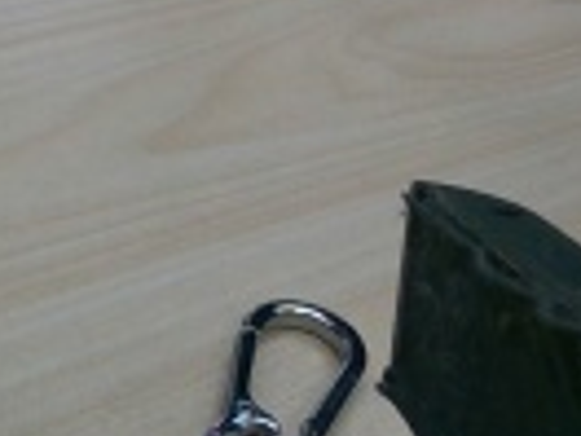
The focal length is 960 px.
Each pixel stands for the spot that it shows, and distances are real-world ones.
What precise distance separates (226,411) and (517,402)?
0.069 m

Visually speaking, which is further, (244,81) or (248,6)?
(248,6)

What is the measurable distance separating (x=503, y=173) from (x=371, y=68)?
4.4 cm

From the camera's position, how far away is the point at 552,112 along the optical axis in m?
0.252

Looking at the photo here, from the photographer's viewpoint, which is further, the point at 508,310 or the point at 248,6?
the point at 248,6

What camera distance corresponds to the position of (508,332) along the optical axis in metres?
0.088

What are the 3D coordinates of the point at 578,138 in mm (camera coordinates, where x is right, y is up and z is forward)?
(65, 19, 244)

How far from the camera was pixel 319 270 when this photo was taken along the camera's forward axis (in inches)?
7.26

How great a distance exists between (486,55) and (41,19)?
0.384 feet

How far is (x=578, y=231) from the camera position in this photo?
216 mm

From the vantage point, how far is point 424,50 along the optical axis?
0.865 feet

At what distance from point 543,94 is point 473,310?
6.94 inches

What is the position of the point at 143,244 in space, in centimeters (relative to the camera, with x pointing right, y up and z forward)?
(-2.8, -0.5, 17.7)

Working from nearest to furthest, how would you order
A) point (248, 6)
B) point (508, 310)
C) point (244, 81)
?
point (508, 310), point (244, 81), point (248, 6)

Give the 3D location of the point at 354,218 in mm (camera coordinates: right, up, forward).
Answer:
(12, 0, 200)

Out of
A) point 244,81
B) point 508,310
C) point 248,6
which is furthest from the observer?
point 248,6

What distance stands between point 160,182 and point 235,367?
0.165 ft

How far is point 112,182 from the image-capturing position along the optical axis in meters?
0.189

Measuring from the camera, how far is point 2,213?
0.174 metres

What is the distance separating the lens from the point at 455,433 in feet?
0.321

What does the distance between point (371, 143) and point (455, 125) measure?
0.025 metres

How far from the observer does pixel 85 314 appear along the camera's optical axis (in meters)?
0.160
